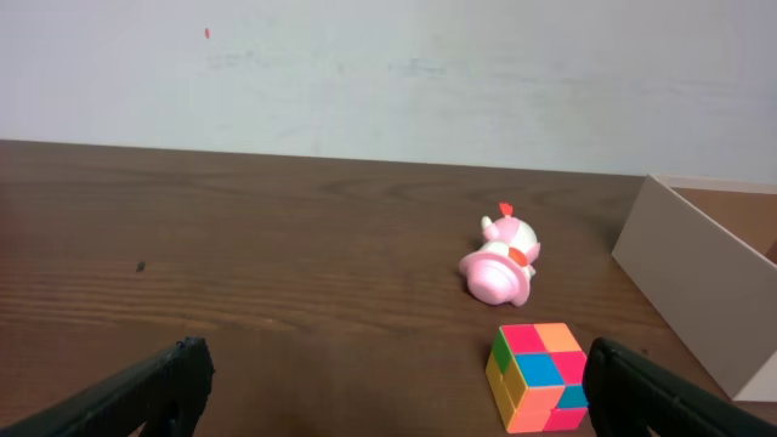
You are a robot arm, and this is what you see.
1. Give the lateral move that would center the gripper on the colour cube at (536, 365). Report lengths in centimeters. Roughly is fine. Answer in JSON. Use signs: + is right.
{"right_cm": 9}
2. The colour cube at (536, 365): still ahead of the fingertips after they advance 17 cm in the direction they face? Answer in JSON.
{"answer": false}
